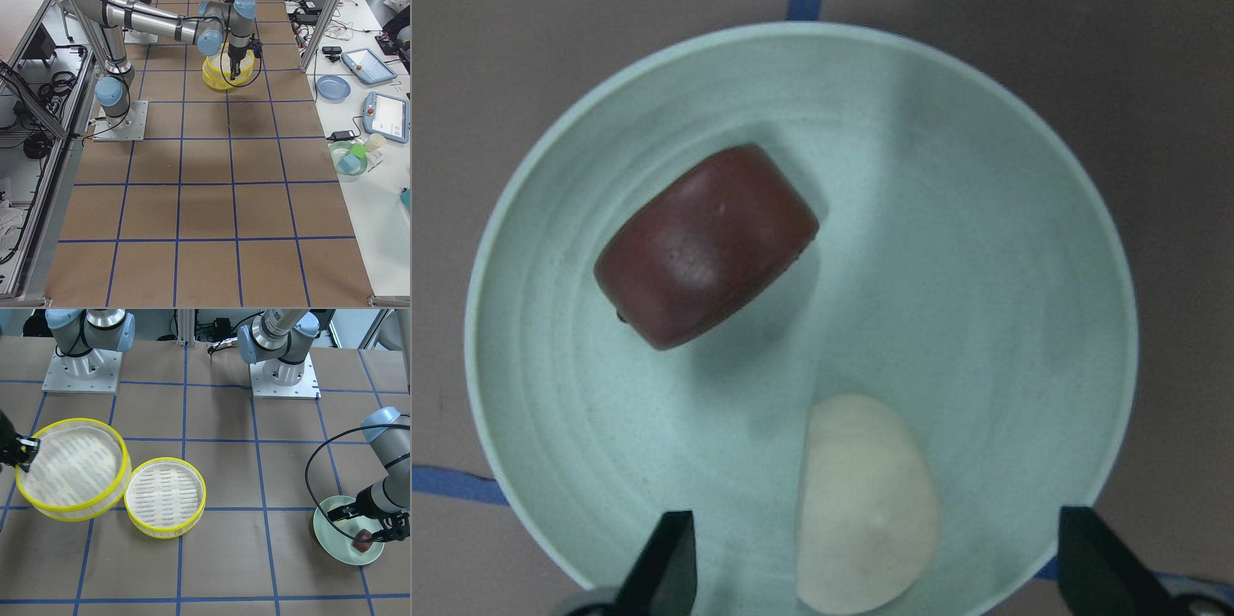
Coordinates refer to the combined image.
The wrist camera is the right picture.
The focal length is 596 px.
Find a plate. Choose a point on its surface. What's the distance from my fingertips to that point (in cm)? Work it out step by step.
Where the fingertips would meet: pixel (872, 523), depth ≈ 16.0 cm
Plate: pixel (1027, 232), depth ≈ 18.7 cm
Ahead = object depth - fingertip depth = 18.7 - 16.0 = 2.7 cm
Right of the fingertips ≈ 5.1 cm
Down from the fingertips ≈ -8.2 cm
Total distance = √(ahead² + right² + down²) = √(2.7² + 5.1² + (-8.2)²) = 10.0 cm
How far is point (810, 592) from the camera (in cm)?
17.9
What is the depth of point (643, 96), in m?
0.164
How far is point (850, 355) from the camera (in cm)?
20.1
